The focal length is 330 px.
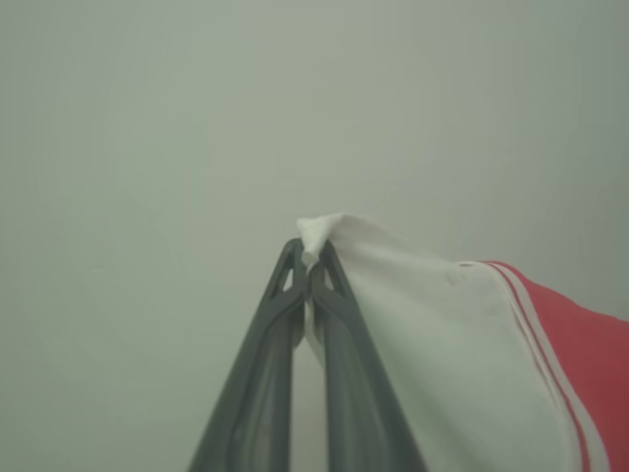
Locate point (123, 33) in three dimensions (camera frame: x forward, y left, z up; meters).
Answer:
(0.361, 0.222, 0.235)

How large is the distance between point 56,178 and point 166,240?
135 mm

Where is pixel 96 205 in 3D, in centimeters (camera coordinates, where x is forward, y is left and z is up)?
(36.5, 24.8, 3.5)

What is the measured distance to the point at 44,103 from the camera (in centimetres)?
35.0

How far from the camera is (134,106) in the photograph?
1.205 ft

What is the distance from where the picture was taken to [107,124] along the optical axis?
0.362 m

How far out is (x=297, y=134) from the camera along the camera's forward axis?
430 mm

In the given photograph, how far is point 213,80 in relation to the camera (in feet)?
1.266

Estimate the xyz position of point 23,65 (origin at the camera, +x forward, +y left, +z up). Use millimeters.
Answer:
(342, 325, 190)

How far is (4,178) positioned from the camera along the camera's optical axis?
36.5cm

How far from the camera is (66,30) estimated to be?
34.9 centimetres

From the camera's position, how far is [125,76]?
36.2 centimetres

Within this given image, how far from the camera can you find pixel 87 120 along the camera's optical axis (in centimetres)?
36.2
